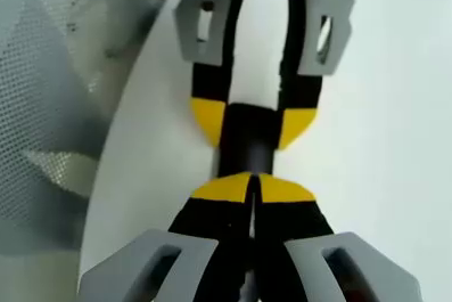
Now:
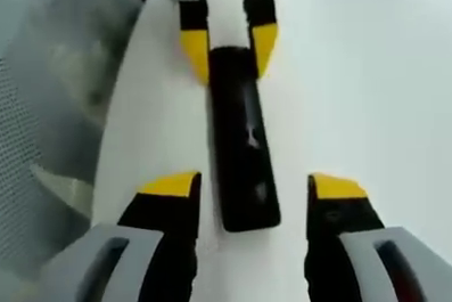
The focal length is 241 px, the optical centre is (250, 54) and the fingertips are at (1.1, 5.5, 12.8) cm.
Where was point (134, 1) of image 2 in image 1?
[152, 0]
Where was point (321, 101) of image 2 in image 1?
[337, 187]
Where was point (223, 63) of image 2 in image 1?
[239, 129]
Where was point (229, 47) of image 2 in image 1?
[252, 105]
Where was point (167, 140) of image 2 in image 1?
[164, 200]
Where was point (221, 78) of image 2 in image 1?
[233, 143]
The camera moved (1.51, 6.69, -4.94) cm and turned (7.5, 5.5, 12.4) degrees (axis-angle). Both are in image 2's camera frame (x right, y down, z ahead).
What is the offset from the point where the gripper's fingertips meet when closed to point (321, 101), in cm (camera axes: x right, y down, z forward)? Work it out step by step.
Match in image 1: (337, 187)
Lens distortion: too large to triangulate
Depth ~ 20.9 cm
Right of the camera ~ 6.5 cm
Down from the camera ~ 4.3 cm
Offset = (right, down, depth) - fingertips = (6.5, 4.3, 20.9) - (1.1, 5.5, 12.8) = (5.4, -1.2, 8.1) cm
Between the fingers? no
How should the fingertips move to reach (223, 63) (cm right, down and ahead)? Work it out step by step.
Match in image 1: (239, 129)
Lens distortion: small
Corrected for the turn = (239, 129) rotated by (-7.5, -5.5, -12.4) degrees = (236, 169)
Disparity in y = 169 - 63 = 106 px
Pixels from centre = 169 - 54 = 115 px
Depth = (focal length * move down - pixels from centre * move ahead) / disparity = (241 * 6.69 - 115 * (-4.94)) / 106 = (1612.29 - (-568.1)) / 106 = 2180.39 / 106 = 20.6 cm
Right of the camera = (x - centre x) * depth / focal length = (223 - 250) * 20.6 / 241 = -2.3 cm
Down from the camera = (y - centre y) * depth / focal length = (63 - 54) * 20.6 / 241 = 0.8 cm
Offset = (right, down, depth) - fingertips = (-2.3, 0.8, 20.6) - (1.1, 5.5, 12.8) = (-3.4, -4.7, 7.8) cm
Between the fingers? no
